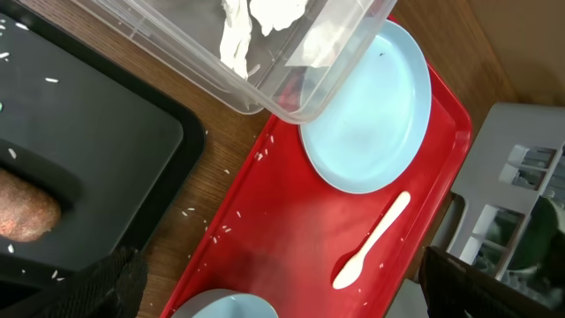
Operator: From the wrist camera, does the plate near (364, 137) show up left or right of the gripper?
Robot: right
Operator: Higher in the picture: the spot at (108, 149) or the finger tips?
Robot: the spot at (108, 149)
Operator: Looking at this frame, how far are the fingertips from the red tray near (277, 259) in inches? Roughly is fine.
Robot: 9
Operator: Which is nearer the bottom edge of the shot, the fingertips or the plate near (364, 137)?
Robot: the fingertips
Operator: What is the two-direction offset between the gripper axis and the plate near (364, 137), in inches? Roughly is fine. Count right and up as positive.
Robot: [4, -2]
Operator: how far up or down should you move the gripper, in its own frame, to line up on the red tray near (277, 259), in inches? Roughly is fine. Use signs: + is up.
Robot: -6
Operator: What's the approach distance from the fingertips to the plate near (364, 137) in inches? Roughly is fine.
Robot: 9
